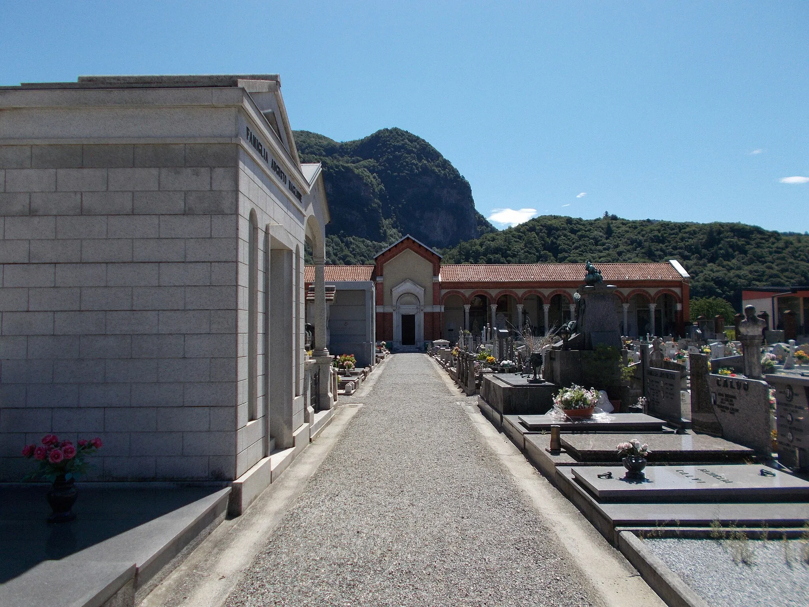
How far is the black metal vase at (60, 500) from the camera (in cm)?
391.6
